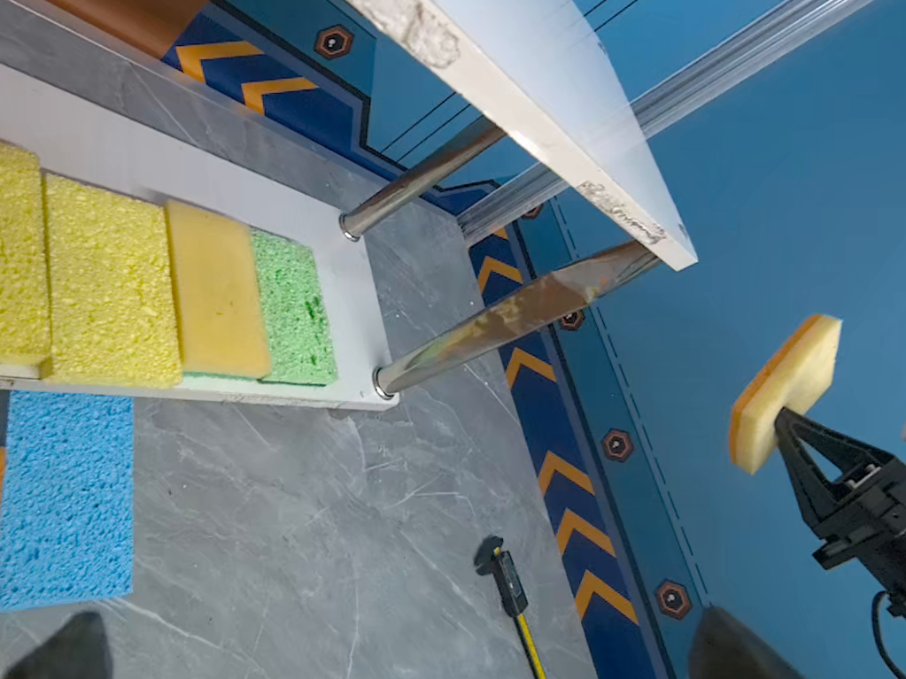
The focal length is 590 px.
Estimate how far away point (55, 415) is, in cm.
37.1
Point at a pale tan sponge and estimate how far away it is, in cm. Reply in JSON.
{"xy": [793, 378], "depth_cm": 47.1}
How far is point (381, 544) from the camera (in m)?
0.564
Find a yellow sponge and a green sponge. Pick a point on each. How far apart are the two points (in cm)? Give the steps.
Yellow sponge: pixel (109, 253), depth ~ 36.8 cm
Green sponge: pixel (292, 304), depth ~ 47.3 cm
Difference across the image ~ 9.8 cm
Depth difference = 47.3 - 36.8 = 10.5 cm
Straight-line distance = sqrt(difference across the image**2 + depth difference**2) = sqrt(9.8**2 + 10.5**2) = 14.4 cm
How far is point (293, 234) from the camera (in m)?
0.540
